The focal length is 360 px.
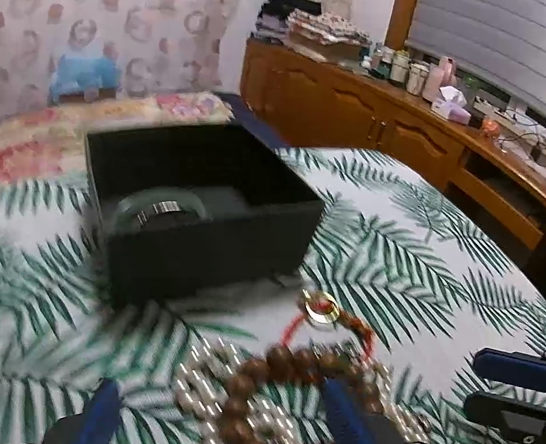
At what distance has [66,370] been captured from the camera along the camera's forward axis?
0.142 m

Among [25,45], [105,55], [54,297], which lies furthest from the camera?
[105,55]

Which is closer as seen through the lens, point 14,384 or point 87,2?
point 14,384

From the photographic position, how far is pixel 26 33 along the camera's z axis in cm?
133.1

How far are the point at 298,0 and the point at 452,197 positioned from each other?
1.435m

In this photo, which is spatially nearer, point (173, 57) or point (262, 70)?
point (173, 57)

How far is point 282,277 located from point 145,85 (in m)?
1.988

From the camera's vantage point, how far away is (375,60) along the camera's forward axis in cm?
171.9

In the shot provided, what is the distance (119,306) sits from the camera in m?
0.179

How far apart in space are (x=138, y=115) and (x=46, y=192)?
3.390 feet

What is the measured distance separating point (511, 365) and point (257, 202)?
0.691 feet

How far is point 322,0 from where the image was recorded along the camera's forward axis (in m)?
1.854

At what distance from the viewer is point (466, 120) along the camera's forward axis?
127.0 centimetres

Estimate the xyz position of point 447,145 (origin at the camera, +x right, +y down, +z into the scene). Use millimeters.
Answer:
(646, -306, 1190)

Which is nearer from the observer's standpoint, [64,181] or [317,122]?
[64,181]

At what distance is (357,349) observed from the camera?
0.199m

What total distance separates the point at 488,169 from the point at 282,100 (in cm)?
116.2

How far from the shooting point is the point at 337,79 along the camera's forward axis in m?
1.578

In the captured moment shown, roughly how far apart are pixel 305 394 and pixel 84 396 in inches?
4.41

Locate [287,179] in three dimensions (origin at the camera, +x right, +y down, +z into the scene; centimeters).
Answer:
(1.0, -2.9, 24.1)

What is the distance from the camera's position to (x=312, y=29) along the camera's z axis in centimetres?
160.3

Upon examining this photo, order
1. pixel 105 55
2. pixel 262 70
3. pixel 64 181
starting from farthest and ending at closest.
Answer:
1. pixel 262 70
2. pixel 105 55
3. pixel 64 181

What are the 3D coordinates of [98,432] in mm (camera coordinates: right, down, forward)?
(-47, 56, 75)
